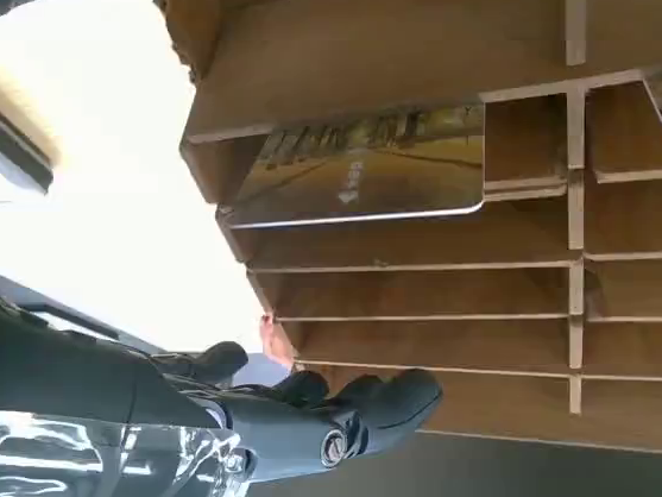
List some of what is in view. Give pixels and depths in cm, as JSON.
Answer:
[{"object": "card", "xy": [369, 178], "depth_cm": 11.0}]

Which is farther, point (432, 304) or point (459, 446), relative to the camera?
point (459, 446)

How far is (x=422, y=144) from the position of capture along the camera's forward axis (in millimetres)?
115

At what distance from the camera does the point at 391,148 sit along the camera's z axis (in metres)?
0.12

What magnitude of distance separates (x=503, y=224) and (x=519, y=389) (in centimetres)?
7.9

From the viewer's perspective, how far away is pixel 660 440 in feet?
0.59

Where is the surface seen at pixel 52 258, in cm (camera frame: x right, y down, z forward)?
(-26.3, 0.9, 47.0)

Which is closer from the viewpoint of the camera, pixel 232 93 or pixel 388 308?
pixel 232 93

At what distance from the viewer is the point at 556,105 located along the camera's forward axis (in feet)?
0.46

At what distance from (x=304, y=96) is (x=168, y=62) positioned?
0.414 feet

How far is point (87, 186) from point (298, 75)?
0.829ft

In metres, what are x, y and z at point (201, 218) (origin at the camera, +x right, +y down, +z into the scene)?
(-0.095, -0.022, 0.372)

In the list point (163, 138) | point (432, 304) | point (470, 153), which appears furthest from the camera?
point (163, 138)

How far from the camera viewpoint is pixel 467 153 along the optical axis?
107 millimetres

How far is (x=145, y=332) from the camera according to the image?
0.69m

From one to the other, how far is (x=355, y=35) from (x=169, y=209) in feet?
0.84

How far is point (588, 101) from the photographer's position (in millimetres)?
136

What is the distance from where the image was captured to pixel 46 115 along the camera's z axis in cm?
27.3
